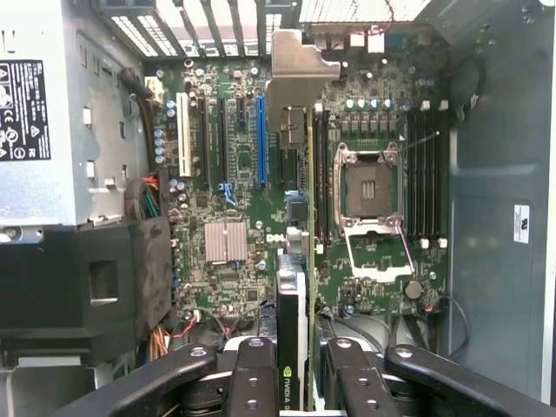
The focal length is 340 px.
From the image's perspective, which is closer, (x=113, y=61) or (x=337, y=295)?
(x=113, y=61)

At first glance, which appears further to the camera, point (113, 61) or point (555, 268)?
point (113, 61)

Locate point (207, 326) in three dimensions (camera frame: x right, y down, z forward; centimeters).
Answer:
(-7.9, 12.8, 38.4)

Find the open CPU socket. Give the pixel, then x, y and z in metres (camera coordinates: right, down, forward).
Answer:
(369, 192), at (0.101, -0.022, 0.373)

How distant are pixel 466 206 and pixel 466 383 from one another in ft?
1.006

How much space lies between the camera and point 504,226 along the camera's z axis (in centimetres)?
29.2

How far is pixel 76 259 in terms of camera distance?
0.225m

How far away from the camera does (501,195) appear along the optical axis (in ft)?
0.966

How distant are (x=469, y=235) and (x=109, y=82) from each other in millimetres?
364

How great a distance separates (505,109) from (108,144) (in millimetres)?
333

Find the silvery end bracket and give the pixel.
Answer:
(300, 73)

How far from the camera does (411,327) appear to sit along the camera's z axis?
1.318 feet

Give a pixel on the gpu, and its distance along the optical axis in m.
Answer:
(294, 304), 0.122 m

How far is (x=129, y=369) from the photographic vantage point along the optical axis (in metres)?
0.302

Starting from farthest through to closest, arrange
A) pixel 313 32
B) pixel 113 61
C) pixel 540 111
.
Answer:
1. pixel 313 32
2. pixel 113 61
3. pixel 540 111

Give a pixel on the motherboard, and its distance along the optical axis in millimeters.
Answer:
(230, 182), 370 millimeters

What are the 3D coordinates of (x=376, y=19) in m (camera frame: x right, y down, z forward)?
(0.095, -0.184, 0.323)

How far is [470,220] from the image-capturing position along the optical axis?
0.341 metres

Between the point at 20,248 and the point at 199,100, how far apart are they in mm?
215

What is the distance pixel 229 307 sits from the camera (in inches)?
14.97

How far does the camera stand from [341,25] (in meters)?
0.330
